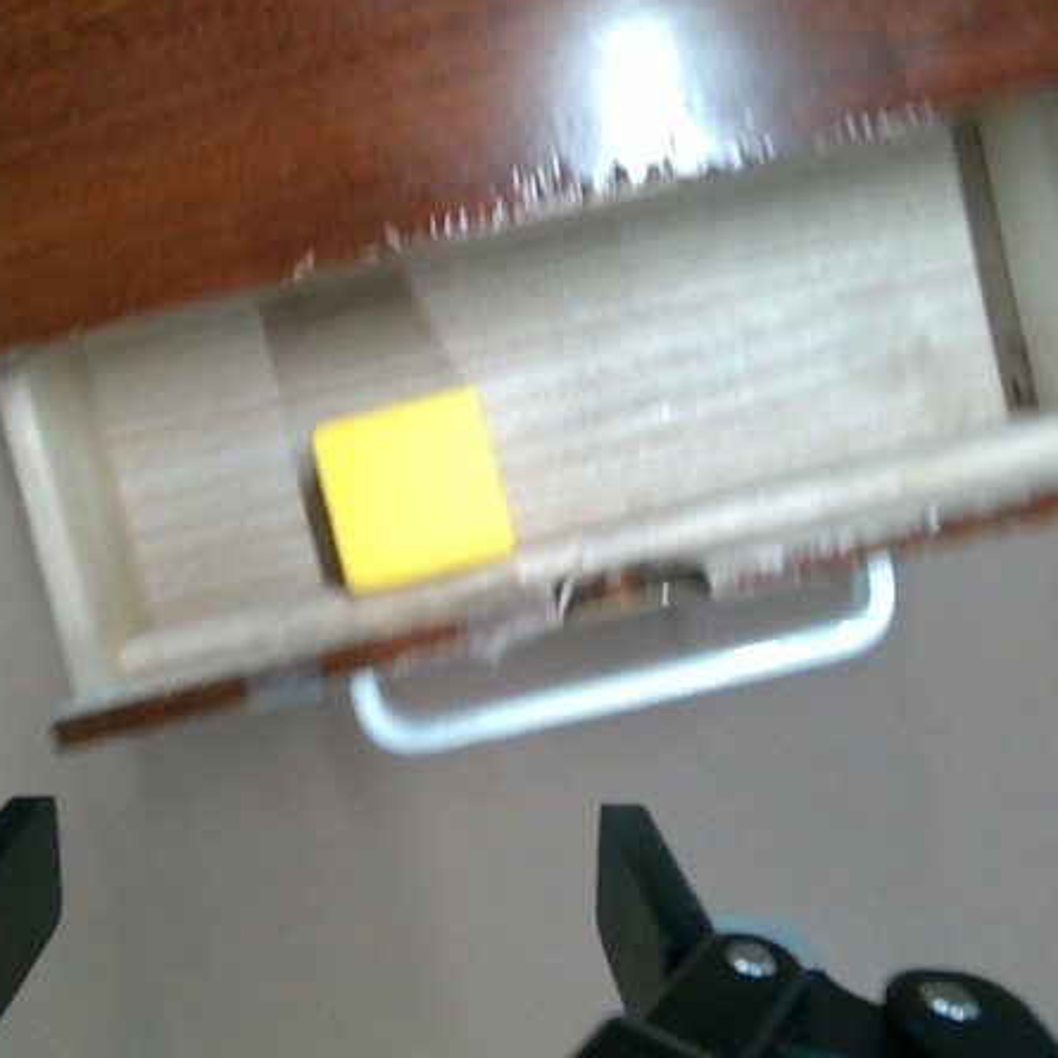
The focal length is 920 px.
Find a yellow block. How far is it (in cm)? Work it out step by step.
Position in the image: (410, 486)
Endpoints: (390, 405), (435, 577)
Span in the image = √((435 - 390)² + (577 - 405)²) = 178 px
True span ≈ 5.1 cm
Depth = focal length × true span / span in the image = 920 × 5.1 / 178 = 26.4 cm
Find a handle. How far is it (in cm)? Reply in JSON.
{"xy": [833, 640], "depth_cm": 27.2}
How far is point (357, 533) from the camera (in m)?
0.266
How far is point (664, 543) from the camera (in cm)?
26.7
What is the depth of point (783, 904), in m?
0.430
